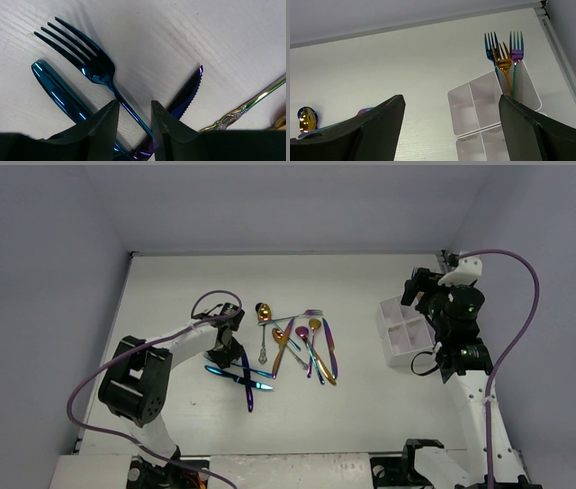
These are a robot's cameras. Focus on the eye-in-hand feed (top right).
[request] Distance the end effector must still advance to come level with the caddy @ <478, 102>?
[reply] Roughly 15.8 cm.
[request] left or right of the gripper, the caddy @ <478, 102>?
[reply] right
